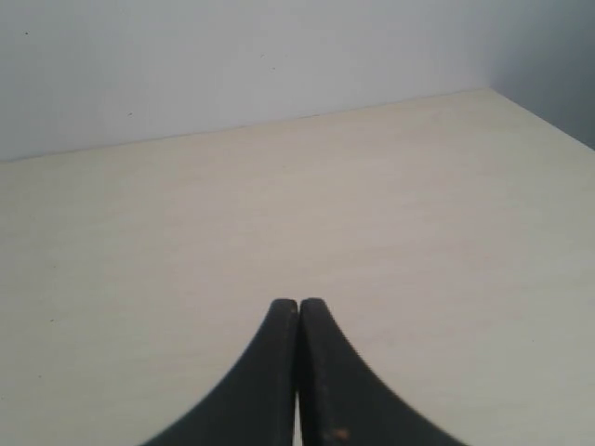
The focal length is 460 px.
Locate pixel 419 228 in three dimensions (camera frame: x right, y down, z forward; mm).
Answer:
(115, 20, 428)

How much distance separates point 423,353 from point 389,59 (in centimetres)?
42.9

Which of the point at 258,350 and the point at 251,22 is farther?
the point at 251,22

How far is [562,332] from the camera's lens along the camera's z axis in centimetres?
32.0

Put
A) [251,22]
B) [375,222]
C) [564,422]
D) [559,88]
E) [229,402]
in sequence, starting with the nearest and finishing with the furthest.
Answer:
[229,402] < [564,422] < [375,222] < [251,22] < [559,88]

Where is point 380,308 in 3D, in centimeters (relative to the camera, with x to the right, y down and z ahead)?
(6.5, 7.8, 35.3)

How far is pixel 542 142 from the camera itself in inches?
21.02

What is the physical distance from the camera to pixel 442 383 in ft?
0.974

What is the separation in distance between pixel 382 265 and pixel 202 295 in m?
0.155

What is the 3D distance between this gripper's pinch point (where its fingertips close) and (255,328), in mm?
240

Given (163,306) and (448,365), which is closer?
(448,365)

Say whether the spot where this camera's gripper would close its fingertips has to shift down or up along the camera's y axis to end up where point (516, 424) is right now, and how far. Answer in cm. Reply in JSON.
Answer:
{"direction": "down", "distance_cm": 9.6}

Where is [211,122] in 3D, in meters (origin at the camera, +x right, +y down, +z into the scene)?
(-0.118, -0.118, 0.641)

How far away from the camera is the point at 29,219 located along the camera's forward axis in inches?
19.98

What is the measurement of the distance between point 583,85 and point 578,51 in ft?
0.193

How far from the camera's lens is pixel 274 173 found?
1.767ft

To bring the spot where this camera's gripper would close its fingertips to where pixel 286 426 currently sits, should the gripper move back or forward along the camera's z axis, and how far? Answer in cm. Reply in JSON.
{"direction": "back", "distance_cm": 5.3}

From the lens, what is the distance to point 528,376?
295mm

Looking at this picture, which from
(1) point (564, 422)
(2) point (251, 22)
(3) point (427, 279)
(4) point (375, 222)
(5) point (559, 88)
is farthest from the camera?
(5) point (559, 88)

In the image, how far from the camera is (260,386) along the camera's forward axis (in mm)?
77

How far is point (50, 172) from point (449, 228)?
49.1 centimetres

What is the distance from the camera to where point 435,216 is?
440 millimetres

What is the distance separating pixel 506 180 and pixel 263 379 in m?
0.461

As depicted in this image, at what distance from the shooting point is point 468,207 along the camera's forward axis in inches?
17.54

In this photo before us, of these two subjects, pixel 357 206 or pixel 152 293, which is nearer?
pixel 152 293

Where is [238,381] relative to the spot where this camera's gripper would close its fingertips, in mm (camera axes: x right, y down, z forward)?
(-9, -2, -42)

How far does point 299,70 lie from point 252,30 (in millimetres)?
81
